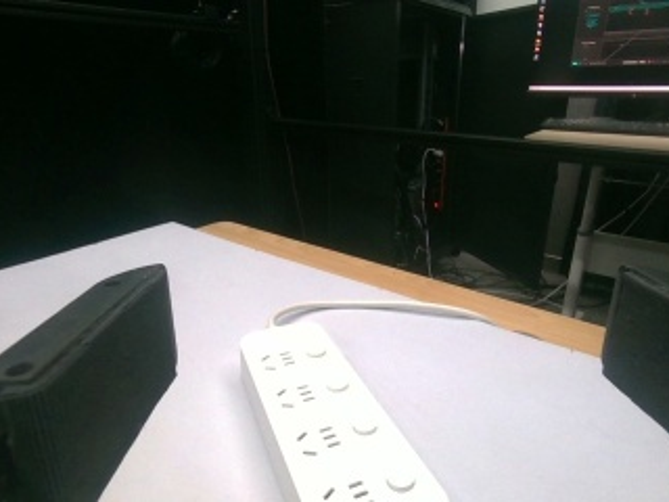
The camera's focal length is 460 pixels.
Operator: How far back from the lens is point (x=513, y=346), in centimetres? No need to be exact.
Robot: Somewhere near 40 centimetres.
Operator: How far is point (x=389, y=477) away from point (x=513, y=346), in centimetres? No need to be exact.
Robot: approx 22 centimetres
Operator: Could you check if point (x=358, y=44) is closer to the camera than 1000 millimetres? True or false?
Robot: False.
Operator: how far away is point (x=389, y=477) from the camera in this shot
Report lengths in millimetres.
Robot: Depth: 230 millimetres.
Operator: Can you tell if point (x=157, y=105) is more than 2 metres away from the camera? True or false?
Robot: False.
